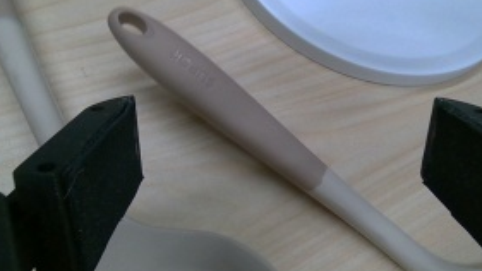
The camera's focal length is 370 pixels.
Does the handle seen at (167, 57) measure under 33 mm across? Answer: Yep.
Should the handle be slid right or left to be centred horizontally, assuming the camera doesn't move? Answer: Right.
